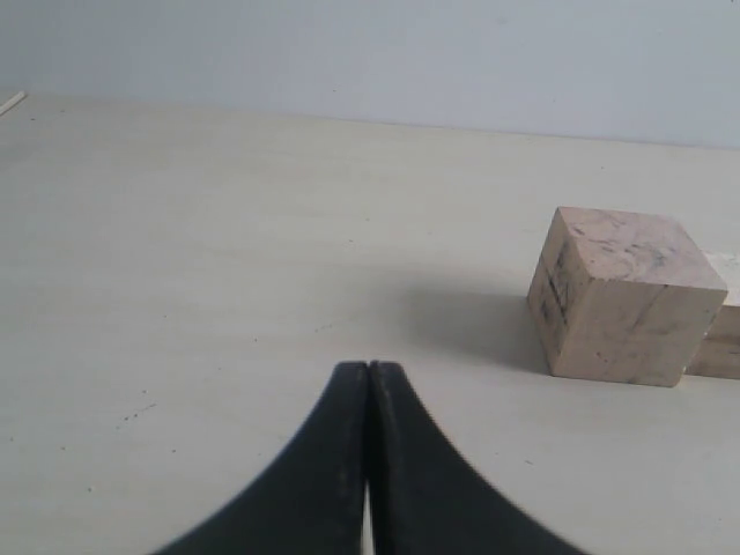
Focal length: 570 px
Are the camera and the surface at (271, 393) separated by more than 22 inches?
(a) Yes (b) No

b

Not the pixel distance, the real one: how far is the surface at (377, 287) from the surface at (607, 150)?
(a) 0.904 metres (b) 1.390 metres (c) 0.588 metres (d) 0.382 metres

d

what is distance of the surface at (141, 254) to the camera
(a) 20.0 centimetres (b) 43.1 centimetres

b

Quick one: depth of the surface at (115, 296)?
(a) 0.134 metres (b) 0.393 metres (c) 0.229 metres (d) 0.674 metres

b

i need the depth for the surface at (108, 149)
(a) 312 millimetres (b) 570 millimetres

b

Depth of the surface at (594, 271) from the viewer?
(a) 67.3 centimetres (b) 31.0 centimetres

b

